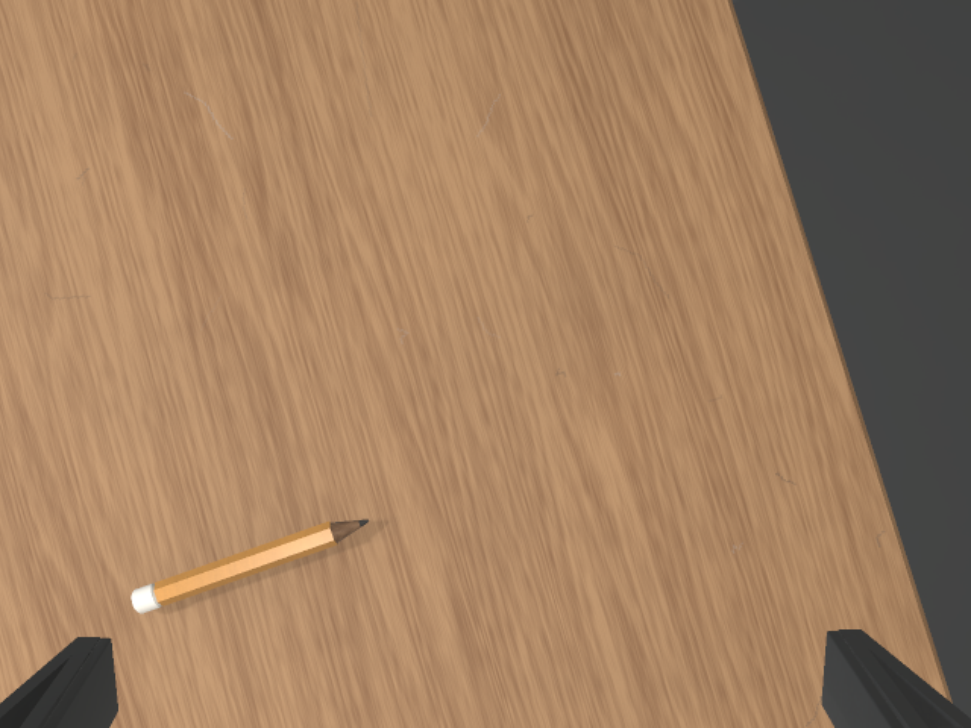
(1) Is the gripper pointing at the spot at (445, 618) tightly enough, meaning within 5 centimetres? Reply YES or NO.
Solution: NO
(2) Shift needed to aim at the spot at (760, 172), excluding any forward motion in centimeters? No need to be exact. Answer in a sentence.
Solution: To line the gripper up with the spot at (760, 172), it should move 11 centimetres to the right and 5 centimetres up.
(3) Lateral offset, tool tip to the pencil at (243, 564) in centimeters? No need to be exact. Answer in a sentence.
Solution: The TCP must translate sideways to align with the pencil at (243, 564), by 8 centimetres to the left.
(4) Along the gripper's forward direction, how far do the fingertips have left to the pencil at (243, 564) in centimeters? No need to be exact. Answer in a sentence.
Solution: Counting only the direction the gripper points, the pencil at (243, 564) is ahead of the jaw tips by 22 centimetres.
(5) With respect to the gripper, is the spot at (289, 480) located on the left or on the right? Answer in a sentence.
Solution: For alignment with the spot at (289, 480), the direction of travel is left.
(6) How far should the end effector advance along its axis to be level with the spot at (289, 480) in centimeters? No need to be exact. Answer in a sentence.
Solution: For the fingertips to be even with the spot at (289, 480), the arm must advance 24 centimetres.
